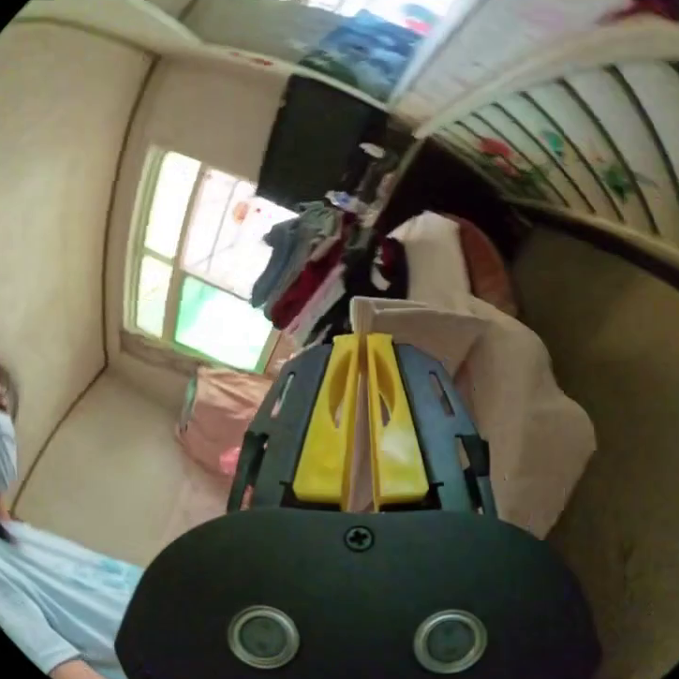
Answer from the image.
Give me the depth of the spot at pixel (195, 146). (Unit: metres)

1.51 m

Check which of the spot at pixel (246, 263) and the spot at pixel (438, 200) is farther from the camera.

the spot at pixel (246, 263)

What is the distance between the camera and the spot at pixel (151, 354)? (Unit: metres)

2.84 m

